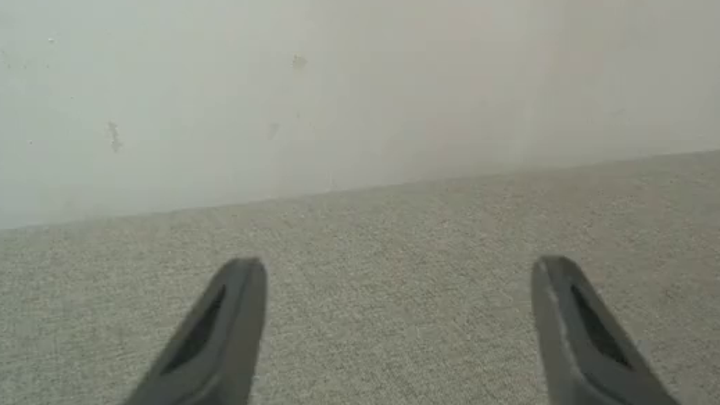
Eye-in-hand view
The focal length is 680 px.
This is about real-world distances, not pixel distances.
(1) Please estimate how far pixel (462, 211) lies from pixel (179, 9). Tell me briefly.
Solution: The estimated distance from pixel (179, 9) to pixel (462, 211) is 220 mm.
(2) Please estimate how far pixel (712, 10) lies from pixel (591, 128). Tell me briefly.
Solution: The estimated distance from pixel (591, 128) to pixel (712, 10) is 159 mm.
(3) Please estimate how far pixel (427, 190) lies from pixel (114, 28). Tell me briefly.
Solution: The estimated distance from pixel (114, 28) to pixel (427, 190) is 215 mm.
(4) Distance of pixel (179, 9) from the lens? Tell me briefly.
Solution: The camera is separated from pixel (179, 9) by 435 mm.
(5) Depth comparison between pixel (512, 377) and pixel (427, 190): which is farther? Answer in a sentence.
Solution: Between pixel (512, 377) and pixel (427, 190), the more distant from the lens is pixel (427, 190).
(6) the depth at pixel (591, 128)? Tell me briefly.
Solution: The camera sees pixel (591, 128) at a depth of 619 mm.
